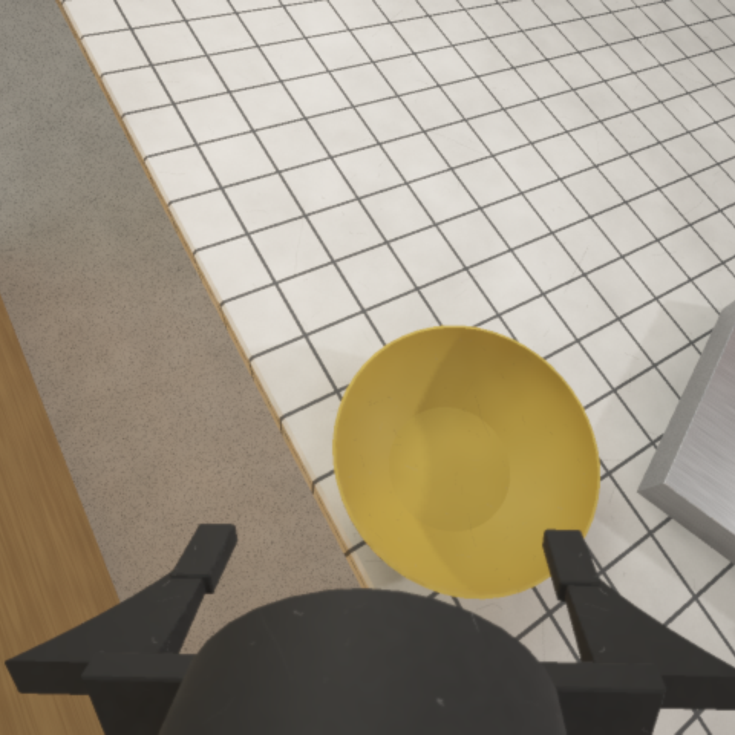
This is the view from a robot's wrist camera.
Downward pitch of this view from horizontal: 65 deg
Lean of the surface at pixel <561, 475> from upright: 40 deg
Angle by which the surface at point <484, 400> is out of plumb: 53 deg
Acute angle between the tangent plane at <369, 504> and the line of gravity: 45 deg
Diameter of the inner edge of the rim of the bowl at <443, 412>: 11.7 cm
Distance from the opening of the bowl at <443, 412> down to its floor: 3.5 cm
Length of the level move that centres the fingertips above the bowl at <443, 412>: 6.1 cm
